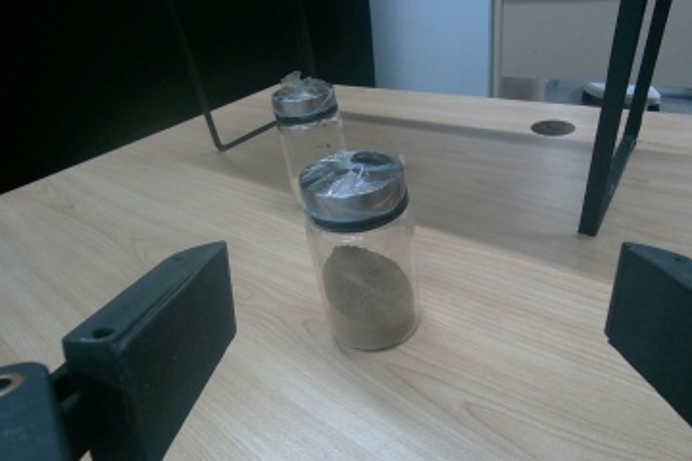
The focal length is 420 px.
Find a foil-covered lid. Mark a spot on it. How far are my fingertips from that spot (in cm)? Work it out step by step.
Where the fingertips would meet: at (415, 256), depth ~ 11.2 cm
Foil-covered lid: at (352, 183), depth ~ 22.1 cm
Forward = object depth - fingertip depth = 22.1 - 11.2 = 10.9 cm
Right of the fingertips ~ -2.4 cm
Down from the fingertips ~ -3.2 cm
Straight-line distance = sqrt(forward**2 + right**2 + down**2) = sqrt(10.9**2 + (-2.4)**2 + (-3.2)**2) = 11.6 cm
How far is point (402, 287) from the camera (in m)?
0.25
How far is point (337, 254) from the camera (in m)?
0.23
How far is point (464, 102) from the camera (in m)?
0.69
